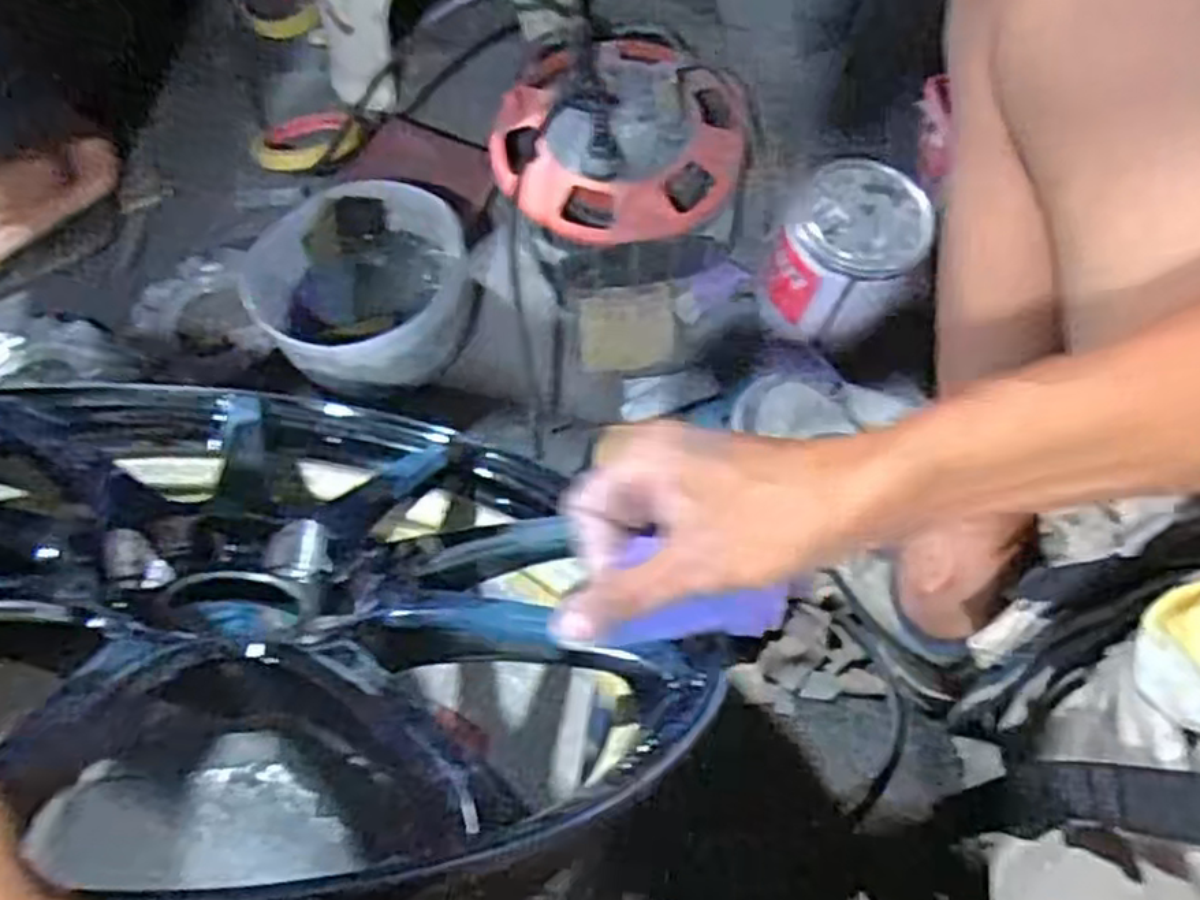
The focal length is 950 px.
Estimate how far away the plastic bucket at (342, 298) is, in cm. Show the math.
Opposite edges: (237, 283), (475, 282)
Real size ≈ 18.5 cm
Size in the image = sqrt((475 - 237)^2 + (283 - 282)^2) = 238 px
Depth = focal length * real size / size in the image = 950 * 18.5 / 238 = 73.8 cm
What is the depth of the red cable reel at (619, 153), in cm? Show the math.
Opposite edges: (489, 140), (750, 140)
Real size ≈ 21.1 cm
Size in the image = 750 - 489 = 261 px
Depth = focal length * real size / size in the image = 950 * 21.1 / 261 = 76.8 cm
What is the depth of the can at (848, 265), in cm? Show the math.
Opposite edges: (840, 157), (840, 348)
Real size ≈ 14.8 cm
Size in the image = 348 - 157 = 191 px
Depth = focal length * real size / size in the image = 950 * 14.8 / 191 = 73.6 cm
